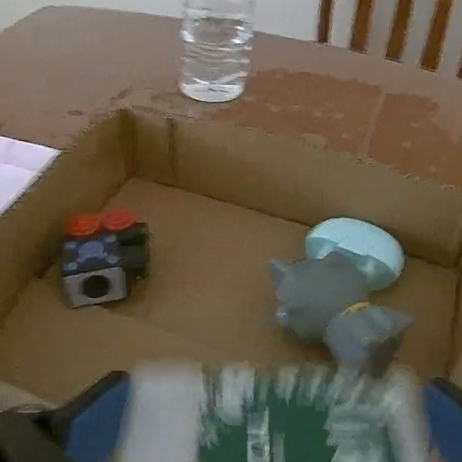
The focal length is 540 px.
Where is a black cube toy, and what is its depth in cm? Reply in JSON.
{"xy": [107, 247], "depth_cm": 28.5}
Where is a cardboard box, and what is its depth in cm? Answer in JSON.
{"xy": [224, 197], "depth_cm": 36.8}
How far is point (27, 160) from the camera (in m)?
0.394
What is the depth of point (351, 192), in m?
0.333
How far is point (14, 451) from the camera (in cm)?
7.5
